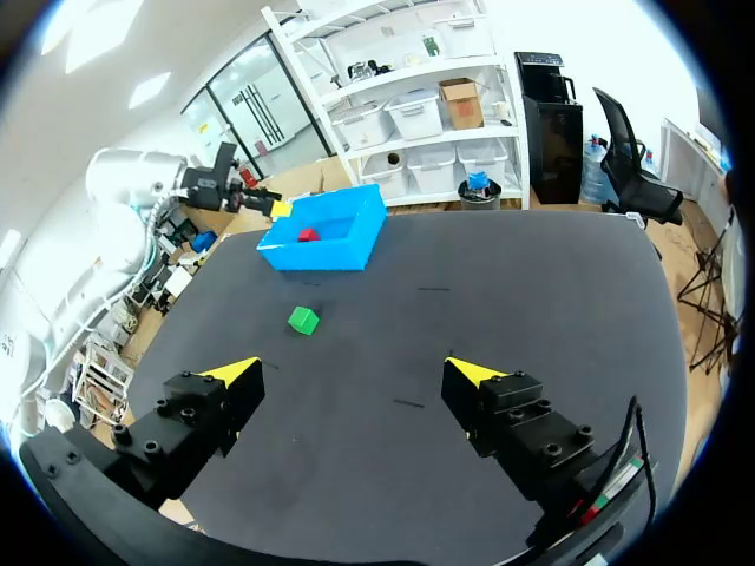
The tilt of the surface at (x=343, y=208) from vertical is 5°.
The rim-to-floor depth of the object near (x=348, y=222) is 7 cm.
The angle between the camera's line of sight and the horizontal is 45°.
